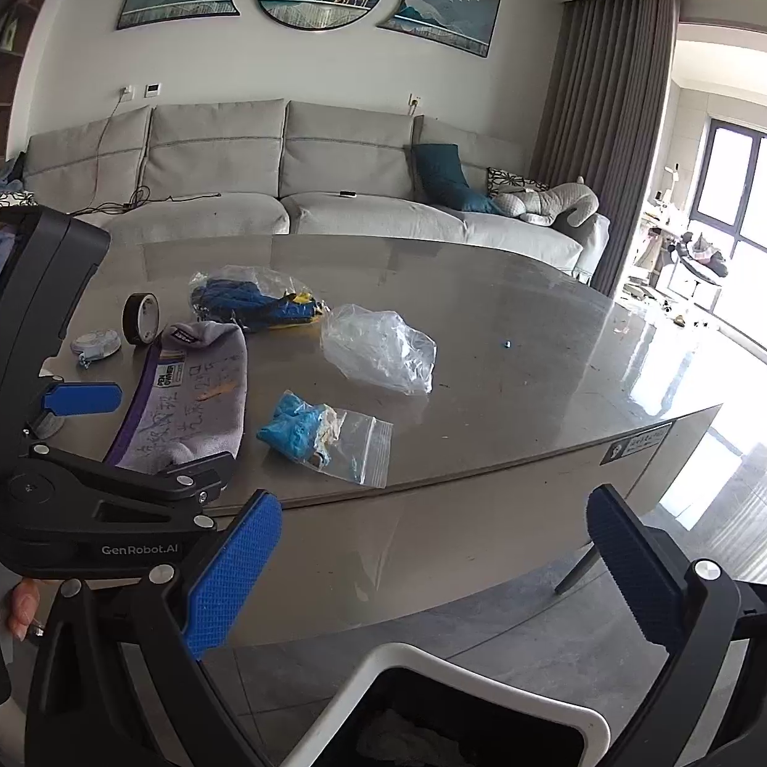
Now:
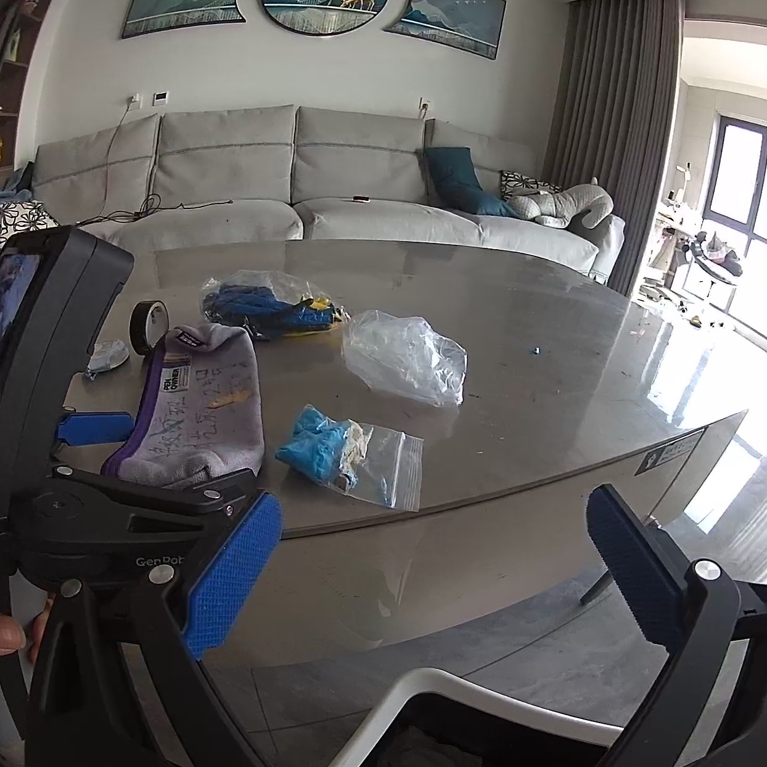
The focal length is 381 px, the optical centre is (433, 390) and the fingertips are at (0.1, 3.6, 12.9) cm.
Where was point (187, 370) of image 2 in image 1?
[181, 367]
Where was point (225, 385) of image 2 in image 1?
[215, 378]
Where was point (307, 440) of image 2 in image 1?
[286, 422]
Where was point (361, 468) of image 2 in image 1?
[334, 448]
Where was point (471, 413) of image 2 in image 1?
[442, 402]
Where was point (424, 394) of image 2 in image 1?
[395, 383]
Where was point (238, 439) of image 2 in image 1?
[220, 425]
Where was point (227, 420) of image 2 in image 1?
[213, 410]
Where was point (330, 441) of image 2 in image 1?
[306, 422]
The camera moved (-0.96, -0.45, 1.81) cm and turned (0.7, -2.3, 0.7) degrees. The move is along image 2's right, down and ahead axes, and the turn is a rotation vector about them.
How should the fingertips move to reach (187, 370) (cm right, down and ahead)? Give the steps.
In image 1: (181, 367)
Lens distortion: too large to triangulate
Depth by eye ≈ 23.7 cm
Right of the camera ≈ -18.1 cm
Down from the camera ≈ -1.4 cm
From the fingertips = (right, down, depth) - fingertips = (-18.1, -1.4, 23.7) - (0.1, 3.6, 12.9) = (-18.2, -5.0, 10.8) cm
Would the fingertips close on that exact spot? no
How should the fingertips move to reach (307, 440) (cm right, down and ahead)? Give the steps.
In image 1: (286, 422)
Lens distortion: small
Corrected for the turn = (286, 422) rotated by (-0.7, 2.3, -0.7) degrees = (304, 428)
Disparity in y = 428 - 440 = -12 px
Pixels from centre = 428 - 390 = 38 px
Depth = (focal length * move down - pixels from centre * move ahead) / disparity = (381 * (-0.45) - 38 * 1.81) / (-12) = (-171.45 - 68.78) / (-12) = -240.23 / (-12) = 20.0 cm
Right of the camera ≈ -6.9 cm
Down from the camera ≈ 2.8 cm
From the fingertips = (right, down, depth) - fingertips = (-6.9, 2.8, 20.0) - (0.1, 3.6, 12.9) = (-7.0, -0.8, 7.1) cm
Would the fingertips close on that exact spot? no
